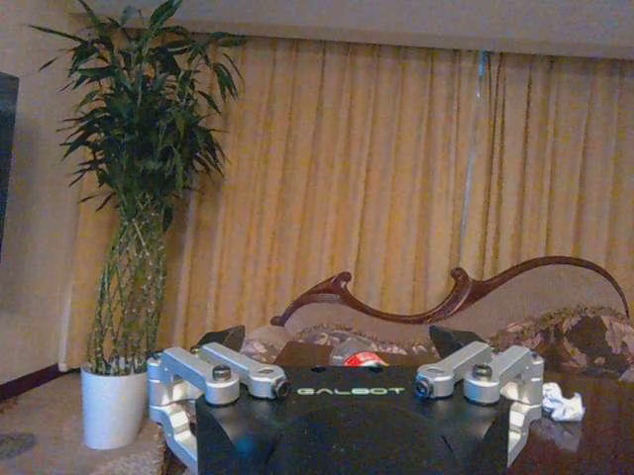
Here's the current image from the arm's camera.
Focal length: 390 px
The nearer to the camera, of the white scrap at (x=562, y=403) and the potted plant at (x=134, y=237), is the white scrap.
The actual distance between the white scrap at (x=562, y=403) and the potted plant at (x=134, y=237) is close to 1.80 m.
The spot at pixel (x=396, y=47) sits 2.47 m from the camera.
